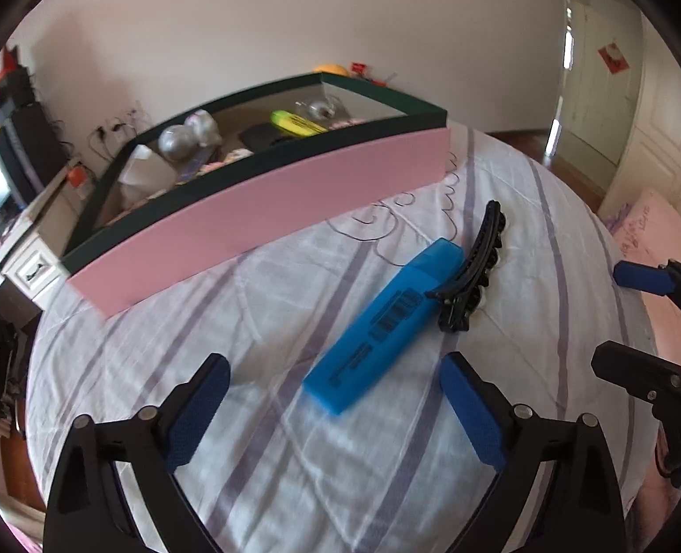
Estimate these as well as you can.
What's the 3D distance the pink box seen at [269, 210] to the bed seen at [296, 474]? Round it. 14 centimeters
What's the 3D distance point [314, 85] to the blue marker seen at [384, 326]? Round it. 34 centimeters
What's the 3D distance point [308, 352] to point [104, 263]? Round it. 13 centimeters
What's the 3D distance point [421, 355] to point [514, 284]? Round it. 7 centimeters
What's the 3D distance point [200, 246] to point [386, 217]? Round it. 12 centimeters
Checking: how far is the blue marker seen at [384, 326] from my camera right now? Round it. 11 centimeters
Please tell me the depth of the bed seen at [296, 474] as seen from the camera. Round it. 9 centimeters
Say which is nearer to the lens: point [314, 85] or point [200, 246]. point [200, 246]
